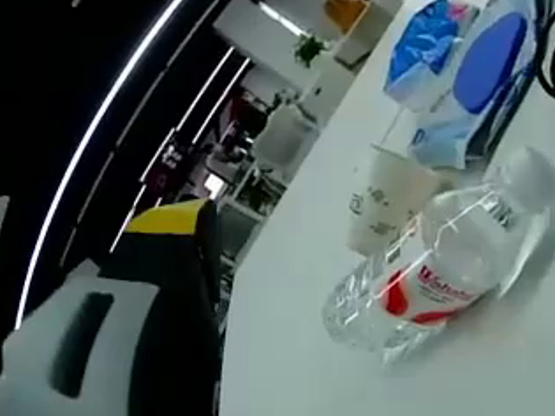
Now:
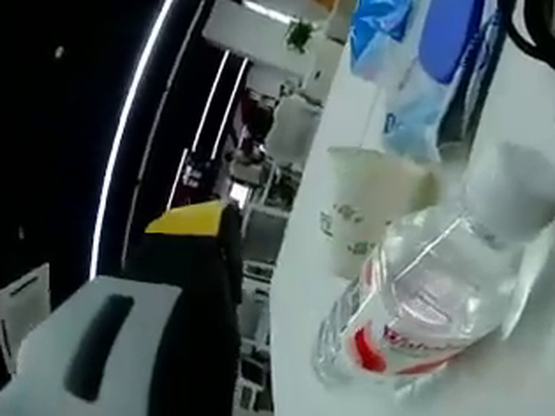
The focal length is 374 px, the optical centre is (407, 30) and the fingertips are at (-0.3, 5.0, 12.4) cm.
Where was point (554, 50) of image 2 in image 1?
out of view
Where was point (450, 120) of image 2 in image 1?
[477, 139]
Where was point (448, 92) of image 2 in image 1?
[477, 119]
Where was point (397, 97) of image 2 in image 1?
[428, 117]
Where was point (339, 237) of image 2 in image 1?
[365, 216]
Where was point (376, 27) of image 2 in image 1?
[418, 57]
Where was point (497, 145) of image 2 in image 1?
[524, 147]
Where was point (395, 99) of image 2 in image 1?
[426, 119]
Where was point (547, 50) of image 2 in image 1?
out of view
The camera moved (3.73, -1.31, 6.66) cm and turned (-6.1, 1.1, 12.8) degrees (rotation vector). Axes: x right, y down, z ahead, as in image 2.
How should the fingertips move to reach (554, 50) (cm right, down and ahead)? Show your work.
Match in image 1: out of view, so can't triangulate
Estimated depth: about 15.2 cm
Right of the camera: about 6.3 cm
Down from the camera: about 0.9 cm
Offset = (right, down, depth) - fingertips = (6.3, 0.9, 15.2) - (-0.3, 5.0, 12.4) = (6.6, -4.1, 2.8) cm
Between the fingers? no
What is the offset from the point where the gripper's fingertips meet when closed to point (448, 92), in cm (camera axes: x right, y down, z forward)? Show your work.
Match in image 1: (477, 119)
Lens distortion: too large to triangulate
Estimated depth: about 22.7 cm
Right of the camera = (x - centre x) * depth / focal length = (448 - 407) * 22.7 / 374 = 2.5 cm
Down from the camera = (y - centre y) * depth / focal length = (92 - 30) * 22.7 / 374 = 3.8 cm
Offset = (right, down, depth) - fingertips = (2.5, 3.8, 22.7) - (-0.3, 5.0, 12.4) = (2.8, -1.2, 10.3) cm
Between the fingers? no
